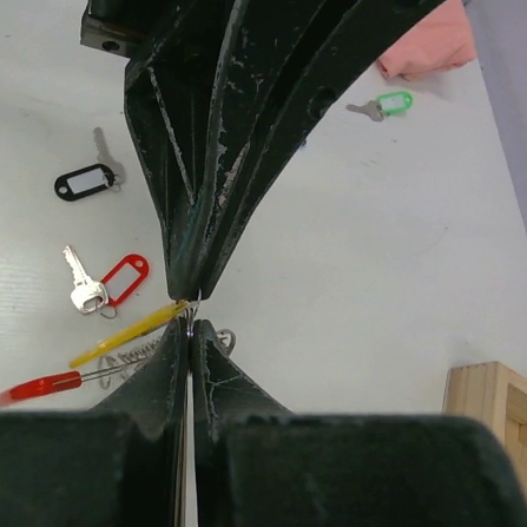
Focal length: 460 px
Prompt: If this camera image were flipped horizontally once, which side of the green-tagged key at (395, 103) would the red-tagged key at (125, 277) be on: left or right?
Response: Right.

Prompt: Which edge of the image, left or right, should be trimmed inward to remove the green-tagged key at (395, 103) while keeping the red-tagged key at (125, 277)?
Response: Right.

